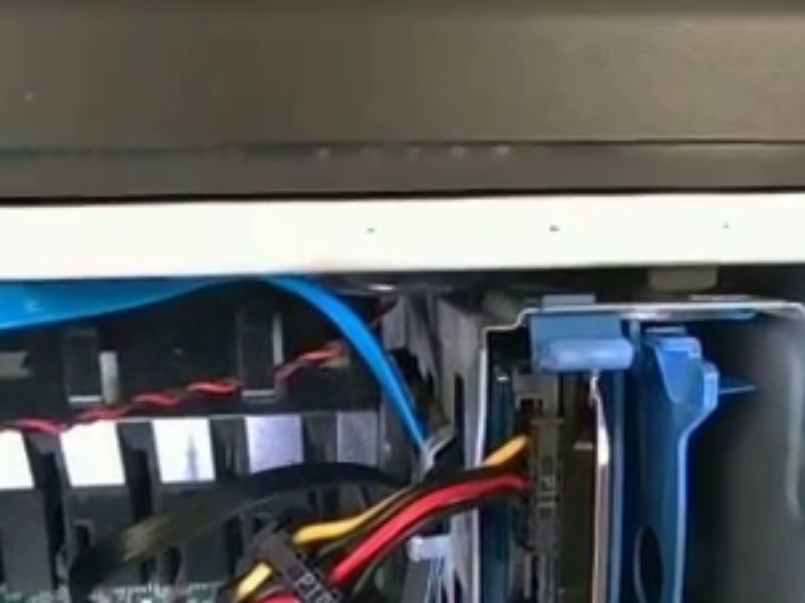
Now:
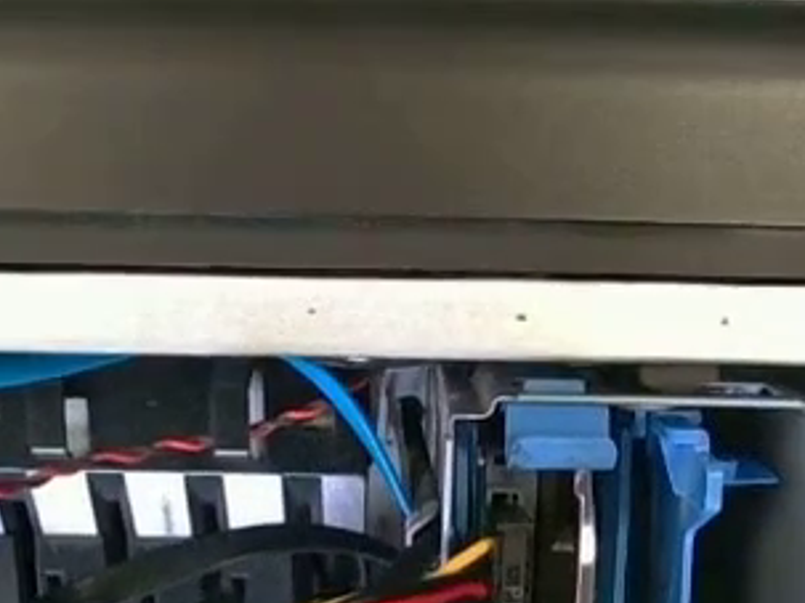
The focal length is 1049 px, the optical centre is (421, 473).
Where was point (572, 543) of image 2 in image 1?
[591, 442]
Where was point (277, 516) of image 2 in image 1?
[296, 457]
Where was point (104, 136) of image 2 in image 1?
[182, 77]
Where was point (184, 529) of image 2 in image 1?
[208, 474]
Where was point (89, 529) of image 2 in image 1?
[117, 479]
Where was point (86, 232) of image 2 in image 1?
[166, 165]
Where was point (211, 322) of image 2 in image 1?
[280, 244]
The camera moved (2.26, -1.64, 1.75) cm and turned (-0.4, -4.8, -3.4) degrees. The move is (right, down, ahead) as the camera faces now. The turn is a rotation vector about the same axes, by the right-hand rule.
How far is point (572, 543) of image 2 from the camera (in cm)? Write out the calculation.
Match in image 1: (591, 442)
Lens distortion: small
Without the rotation = (591, 442) rotated by (0.4, 4.8, 3.4) degrees = (684, 447)
Shift in x = 684 - 572 = 112 px
Pixels from centre = 684 - 421 = 263 px
Depth = (focal length × move right - pixels from centre × move ahead) / shift = (1049 × 2.26 - 263 × 1.75) / 112 = (2370.74 - 460.25) / 112 = 1910.49 / 112 = 17.1 cm
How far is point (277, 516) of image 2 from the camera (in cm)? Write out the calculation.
Match in image 1: (296, 457)
Lens distortion: small
Without the rotation = (296, 457) rotated by (0.4, 4.8, 3.4) degrees = (386, 445)
Shift in x = 386 - 277 = 109 px
Pixels from centre = 386 - 421 = -35 px
Depth = (focal length × move right - pixels from centre × move ahead) / shift = (1049 × 2.26 - (-35) × 1.75) / 109 = (2370.74 - (-61.25)) / 109 = 2431.99 / 109 = 22.3 cm
